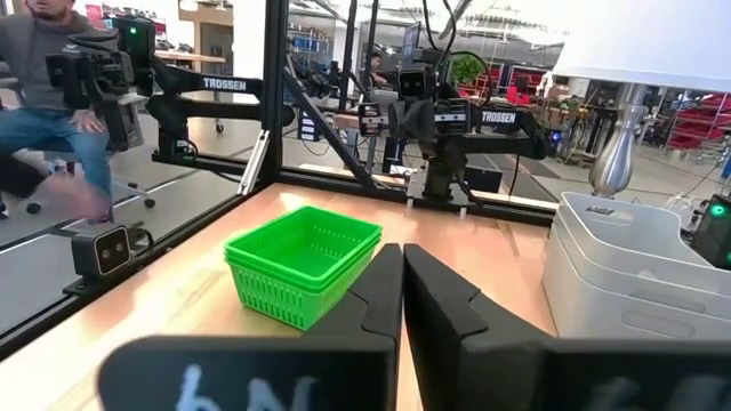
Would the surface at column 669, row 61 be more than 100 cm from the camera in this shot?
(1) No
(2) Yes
(1)
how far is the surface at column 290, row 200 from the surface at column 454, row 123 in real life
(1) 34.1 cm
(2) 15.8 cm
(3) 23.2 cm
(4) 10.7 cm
(1)
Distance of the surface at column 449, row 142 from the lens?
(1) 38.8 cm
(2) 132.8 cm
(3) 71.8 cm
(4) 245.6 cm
(3)
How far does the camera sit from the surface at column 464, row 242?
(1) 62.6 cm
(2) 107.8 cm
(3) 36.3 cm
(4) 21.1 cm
(1)
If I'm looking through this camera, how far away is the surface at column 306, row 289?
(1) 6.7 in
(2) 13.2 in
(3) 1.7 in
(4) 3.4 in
(2)
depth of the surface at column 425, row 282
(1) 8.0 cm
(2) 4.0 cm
(1)
